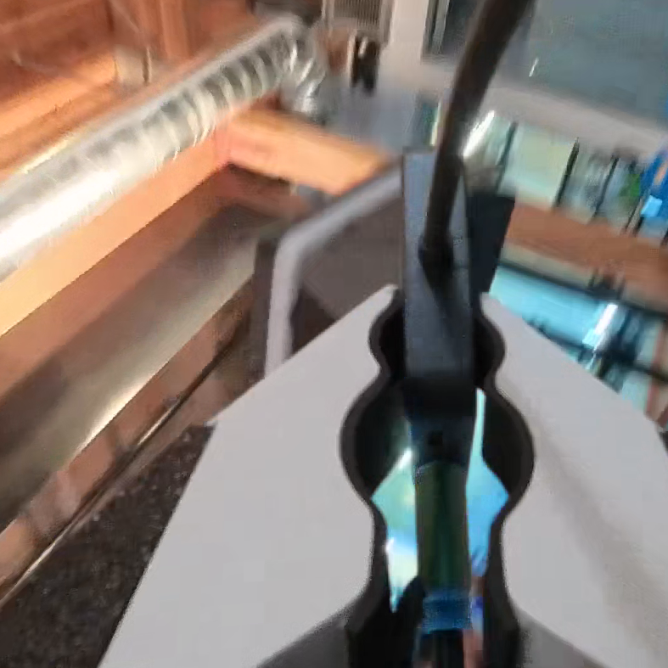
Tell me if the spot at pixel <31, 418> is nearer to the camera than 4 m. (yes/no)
Yes
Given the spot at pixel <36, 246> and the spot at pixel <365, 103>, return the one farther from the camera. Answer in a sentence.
That's the spot at pixel <365, 103>.
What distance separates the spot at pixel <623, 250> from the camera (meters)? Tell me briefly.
Roughly 2.75 m.
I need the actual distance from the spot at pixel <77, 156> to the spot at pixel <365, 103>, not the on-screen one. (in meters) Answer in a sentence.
It comes to 2.50 m.
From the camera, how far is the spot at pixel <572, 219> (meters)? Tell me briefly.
Approximately 2.83 m.
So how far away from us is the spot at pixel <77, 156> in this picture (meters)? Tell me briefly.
2.24 m.
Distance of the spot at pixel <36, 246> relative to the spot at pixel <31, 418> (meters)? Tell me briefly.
Just about 0.61 m.
